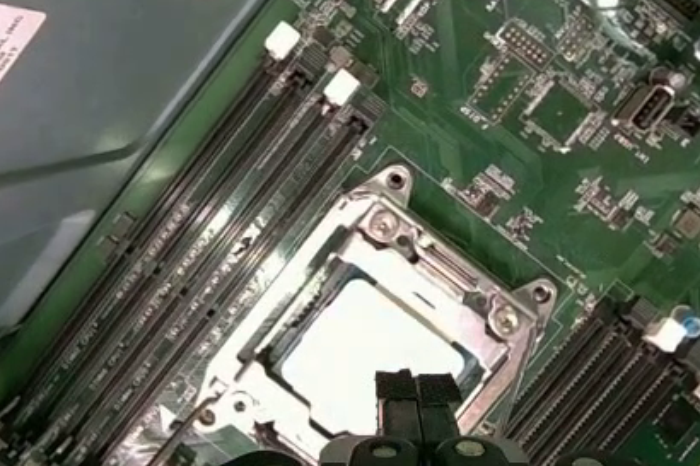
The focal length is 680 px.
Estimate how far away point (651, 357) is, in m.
0.201
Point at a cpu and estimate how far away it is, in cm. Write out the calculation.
Pixel: (364, 347)
Edge pixels: (323, 426), (411, 316)
Size in the image = sqrt((411 - 323)^2 + (426 - 316)^2) = 141 px
Physical size: about 4.3 cm
Depth = focal length * physical size / size in the image = 680 * 4.3 / 141 = 20.7 cm
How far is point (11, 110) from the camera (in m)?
0.111
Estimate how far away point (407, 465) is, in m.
0.104
